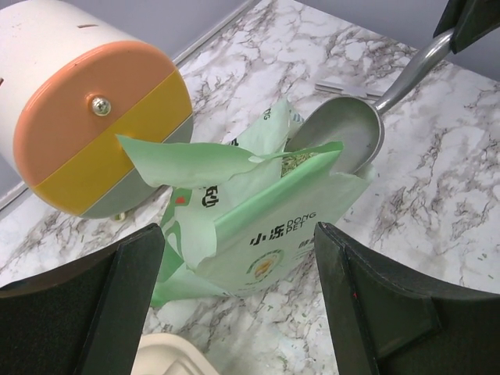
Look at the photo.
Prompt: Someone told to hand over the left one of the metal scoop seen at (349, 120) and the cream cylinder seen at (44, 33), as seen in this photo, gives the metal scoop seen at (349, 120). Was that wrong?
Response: yes

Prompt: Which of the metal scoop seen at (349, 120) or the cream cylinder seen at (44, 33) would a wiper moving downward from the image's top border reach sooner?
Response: the cream cylinder

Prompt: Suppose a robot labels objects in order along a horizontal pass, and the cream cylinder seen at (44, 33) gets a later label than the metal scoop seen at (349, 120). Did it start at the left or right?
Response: right

